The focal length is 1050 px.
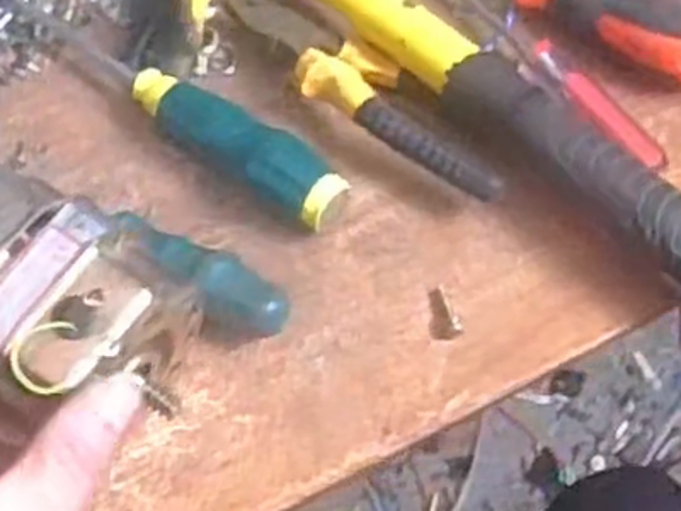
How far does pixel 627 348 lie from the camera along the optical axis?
1.19m

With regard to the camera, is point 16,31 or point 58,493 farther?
point 16,31

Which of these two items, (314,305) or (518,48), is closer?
(314,305)

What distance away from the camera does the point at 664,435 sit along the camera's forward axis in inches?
45.24

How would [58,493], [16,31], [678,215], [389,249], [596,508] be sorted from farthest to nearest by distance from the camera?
[596,508], [16,31], [389,249], [678,215], [58,493]

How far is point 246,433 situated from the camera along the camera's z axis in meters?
0.42

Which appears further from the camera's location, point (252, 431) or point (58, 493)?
point (252, 431)

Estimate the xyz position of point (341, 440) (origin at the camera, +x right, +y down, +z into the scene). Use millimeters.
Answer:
(1, 73, 417)

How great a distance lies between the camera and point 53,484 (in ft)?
1.01

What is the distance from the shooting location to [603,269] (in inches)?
17.51

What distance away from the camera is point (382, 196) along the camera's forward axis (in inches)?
18.21

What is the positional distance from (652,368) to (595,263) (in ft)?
2.58

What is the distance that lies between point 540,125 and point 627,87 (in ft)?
0.28

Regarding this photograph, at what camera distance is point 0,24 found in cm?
50.8

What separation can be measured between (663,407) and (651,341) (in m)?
0.08

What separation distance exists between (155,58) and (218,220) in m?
0.09

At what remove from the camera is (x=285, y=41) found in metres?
0.47

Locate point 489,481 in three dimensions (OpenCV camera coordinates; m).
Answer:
(0.159, 0.240, 1.125)

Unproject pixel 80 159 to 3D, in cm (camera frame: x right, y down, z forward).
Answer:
(-11.8, -4.4, 48.2)

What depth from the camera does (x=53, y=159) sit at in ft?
1.58

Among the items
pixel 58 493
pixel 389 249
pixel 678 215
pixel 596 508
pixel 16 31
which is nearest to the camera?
pixel 58 493

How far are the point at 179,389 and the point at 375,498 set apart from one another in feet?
2.44

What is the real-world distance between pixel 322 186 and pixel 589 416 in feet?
2.67
